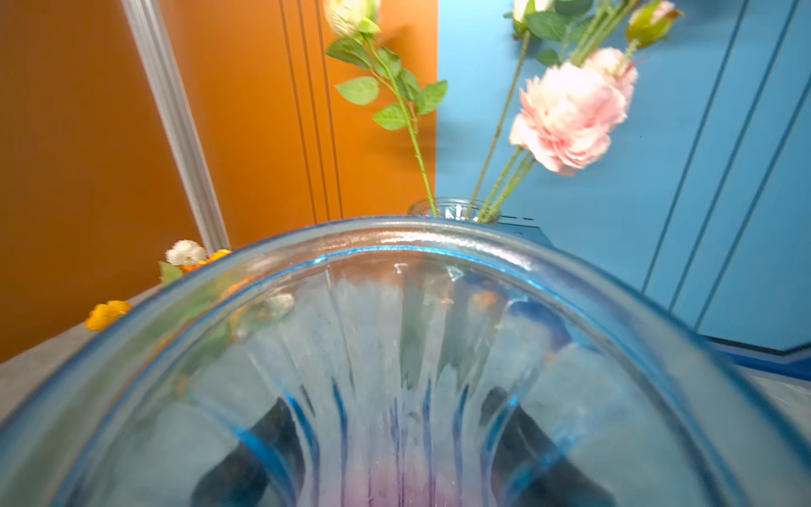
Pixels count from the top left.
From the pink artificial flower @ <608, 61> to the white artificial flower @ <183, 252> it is 0.740m.
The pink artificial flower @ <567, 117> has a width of 0.069m.
